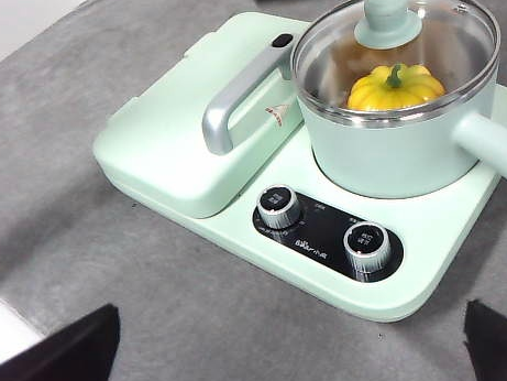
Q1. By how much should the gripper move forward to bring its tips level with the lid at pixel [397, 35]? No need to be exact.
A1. Estimated 0.27 m.

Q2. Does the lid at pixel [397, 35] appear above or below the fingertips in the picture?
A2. In the picture, the lid at pixel [397, 35] is above the fingertips.

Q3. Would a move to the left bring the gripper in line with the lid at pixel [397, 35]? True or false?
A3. False.

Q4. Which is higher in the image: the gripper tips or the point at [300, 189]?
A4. In the image, the point at [300, 189] appears higher than the gripper tips.

